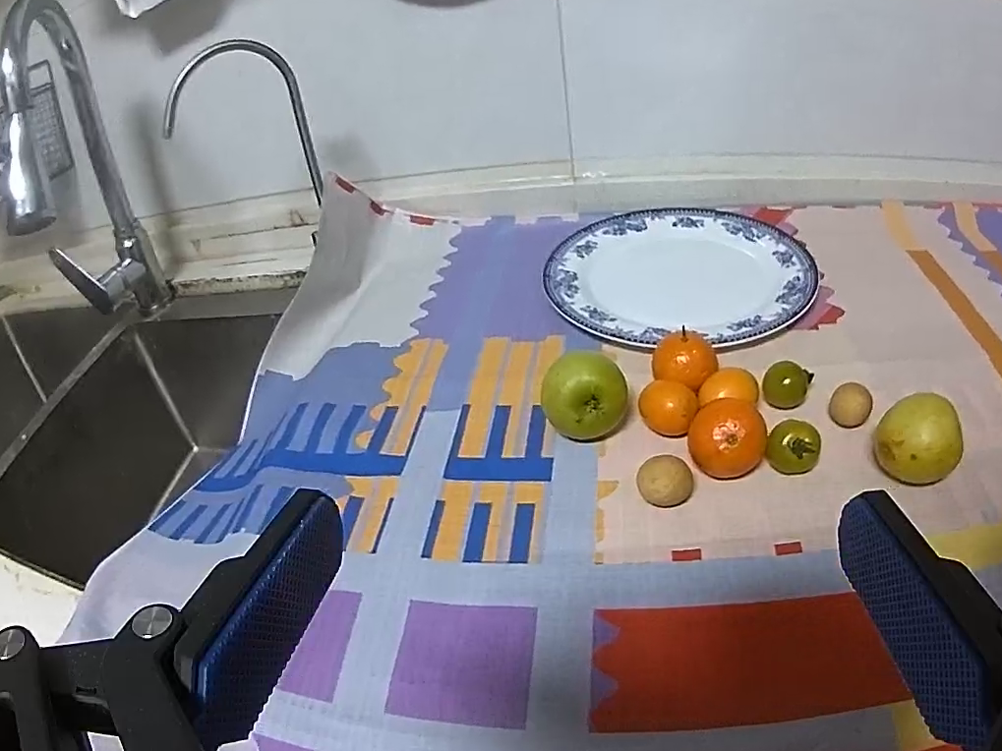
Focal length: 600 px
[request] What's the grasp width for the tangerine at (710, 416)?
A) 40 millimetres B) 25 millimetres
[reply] A
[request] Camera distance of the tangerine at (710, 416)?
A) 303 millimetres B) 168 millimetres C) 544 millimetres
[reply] A
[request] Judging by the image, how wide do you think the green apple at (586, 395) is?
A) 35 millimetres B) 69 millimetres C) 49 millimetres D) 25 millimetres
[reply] C
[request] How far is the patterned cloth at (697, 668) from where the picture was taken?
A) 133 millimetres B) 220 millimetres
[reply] B
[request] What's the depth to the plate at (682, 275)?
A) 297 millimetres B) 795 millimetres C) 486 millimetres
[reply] C
